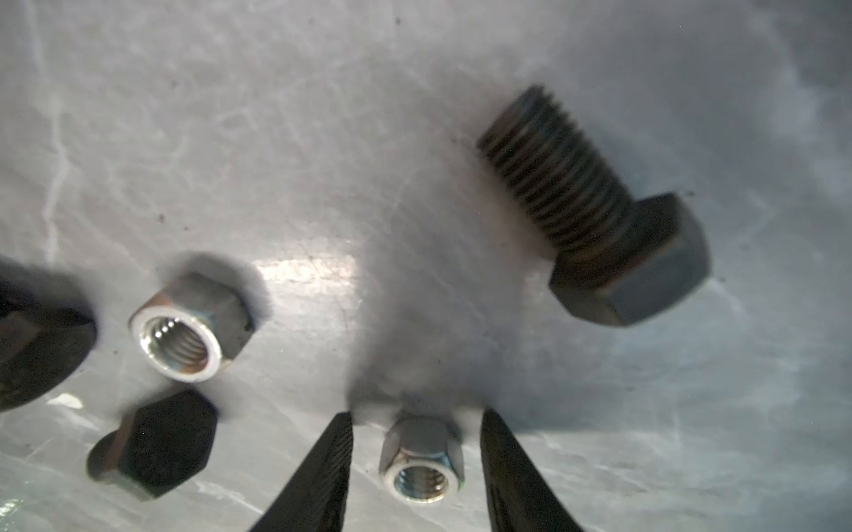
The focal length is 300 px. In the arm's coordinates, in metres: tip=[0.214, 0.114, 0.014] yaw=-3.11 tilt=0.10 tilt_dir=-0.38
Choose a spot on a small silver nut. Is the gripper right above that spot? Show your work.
Small silver nut: pixel (422, 459)
Going straight down, the gripper lands at: (413, 429)
Error right in the picture ≈ 0.003 m
Error up in the picture ≈ 0.000 m
Picture right, in the arm's axes = (cos(yaw), sin(yaw)) = (cos(-3.11), sin(-3.11)) = (-1.000, -0.032)
Picture up, in the arm's axes = (-sin(yaw), cos(yaw)) = (0.032, -1.000)
Move = error right × picture right + error up × picture up = 0.003 × (-1.000, -0.032) + 0.000 × (0.032, -1.000) = (-0.003, 0.000) m
Target = tip + move = (0.214, 0.114) + (-0.003, 0.000) = (0.211, 0.114) m
Distance to move = √((-0.003)² + 0.000²) = 0.003 m
Lined up (within 0.02 m)? 0.003 < 0.02, so yes
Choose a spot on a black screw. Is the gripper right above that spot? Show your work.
Black screw: pixel (595, 207)
Going straight down, the gripper lands at: (413, 429)
Error right in the picture ≈ 0.031 m
Error up in the picture ≈ 0.071 m
Picture right, in the arm's axes = (cos(yaw), sin(yaw)) = (cos(-3.11), sin(-3.11)) = (-1.000, -0.032)
Picture up, in the arm's axes = (-sin(yaw), cos(yaw)) = (0.032, -1.000)
Move = error right × picture right + error up × picture up = 0.031 × (-1.000, -0.032) + 0.071 × (0.032, -1.000) = (-0.029, -0.072) m
Target = tip + move = (0.214, 0.114) + (-0.029, -0.072) = (0.185, 0.042) m
Distance to move = √((-0.029)² + (-0.072)²) = 0.078 m
Lined up (within 0.02 m)? 0.078 ≥ 0.02, so no
